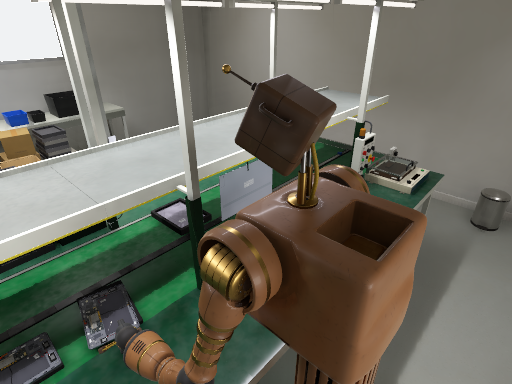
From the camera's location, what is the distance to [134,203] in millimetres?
1222

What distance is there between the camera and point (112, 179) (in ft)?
4.461

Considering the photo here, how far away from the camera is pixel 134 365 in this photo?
93.4cm

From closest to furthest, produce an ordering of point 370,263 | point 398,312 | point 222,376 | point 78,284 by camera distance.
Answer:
1. point 370,263
2. point 398,312
3. point 222,376
4. point 78,284

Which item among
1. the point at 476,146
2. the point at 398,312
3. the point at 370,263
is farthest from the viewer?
the point at 476,146

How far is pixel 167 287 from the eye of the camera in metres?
1.540

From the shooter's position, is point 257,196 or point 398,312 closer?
point 398,312

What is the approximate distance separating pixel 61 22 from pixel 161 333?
1425mm

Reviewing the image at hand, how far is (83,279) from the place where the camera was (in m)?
1.589

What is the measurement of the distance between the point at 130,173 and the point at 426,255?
2.657 meters

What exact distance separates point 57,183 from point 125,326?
651mm

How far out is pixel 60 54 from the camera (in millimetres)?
4091

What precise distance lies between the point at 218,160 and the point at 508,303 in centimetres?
248.0

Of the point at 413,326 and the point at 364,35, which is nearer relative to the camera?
the point at 413,326

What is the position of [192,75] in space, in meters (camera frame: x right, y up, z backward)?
(-1.115, 2.046, -5.636)

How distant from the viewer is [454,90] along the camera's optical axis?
3.318m

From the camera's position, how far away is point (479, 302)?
2.425 meters

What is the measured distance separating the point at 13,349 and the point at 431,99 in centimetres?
397.0

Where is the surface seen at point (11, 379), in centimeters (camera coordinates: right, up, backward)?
(-85.6, -65.7, -112.4)

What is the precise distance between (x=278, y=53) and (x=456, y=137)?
8.499ft

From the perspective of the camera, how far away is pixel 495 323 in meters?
2.258

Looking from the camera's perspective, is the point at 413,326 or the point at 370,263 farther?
the point at 413,326

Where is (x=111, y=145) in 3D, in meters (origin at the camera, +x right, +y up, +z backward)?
(-0.759, 0.244, -1.685)
